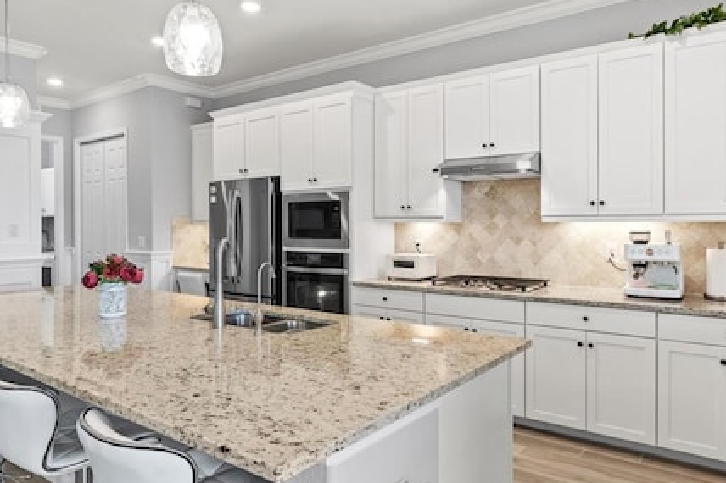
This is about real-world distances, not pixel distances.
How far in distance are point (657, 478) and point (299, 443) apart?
2492 mm

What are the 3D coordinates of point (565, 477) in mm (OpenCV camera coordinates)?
(1069, 1239, 2845)

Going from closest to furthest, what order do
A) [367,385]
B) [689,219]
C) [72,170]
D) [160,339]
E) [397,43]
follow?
1. [367,385]
2. [160,339]
3. [689,219]
4. [397,43]
5. [72,170]

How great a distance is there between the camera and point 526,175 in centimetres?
355

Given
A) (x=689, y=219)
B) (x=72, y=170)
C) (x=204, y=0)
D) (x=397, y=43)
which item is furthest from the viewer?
(x=72, y=170)

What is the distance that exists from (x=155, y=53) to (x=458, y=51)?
266 cm

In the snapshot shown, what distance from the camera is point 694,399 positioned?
2842 millimetres

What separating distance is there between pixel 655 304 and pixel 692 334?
9.3 inches

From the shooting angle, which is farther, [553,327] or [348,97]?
[348,97]

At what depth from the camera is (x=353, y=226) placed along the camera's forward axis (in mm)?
4179

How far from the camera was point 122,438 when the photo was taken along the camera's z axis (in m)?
1.29

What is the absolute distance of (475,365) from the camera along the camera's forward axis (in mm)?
1722

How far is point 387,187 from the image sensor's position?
14.0 feet

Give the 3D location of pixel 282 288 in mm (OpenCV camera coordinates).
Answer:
(-678, 400, 4623)

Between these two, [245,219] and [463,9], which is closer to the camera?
[463,9]

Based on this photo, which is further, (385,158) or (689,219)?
(385,158)

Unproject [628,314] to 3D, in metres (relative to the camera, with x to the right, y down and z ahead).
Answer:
(1.50, 0.41, 3.01)

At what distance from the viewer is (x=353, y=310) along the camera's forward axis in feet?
13.8

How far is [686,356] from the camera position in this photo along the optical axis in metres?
2.85

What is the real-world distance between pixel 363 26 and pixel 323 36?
0.40 m

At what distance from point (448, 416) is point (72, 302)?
2.53 meters

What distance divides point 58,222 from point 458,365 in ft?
21.2

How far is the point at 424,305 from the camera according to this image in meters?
3.81
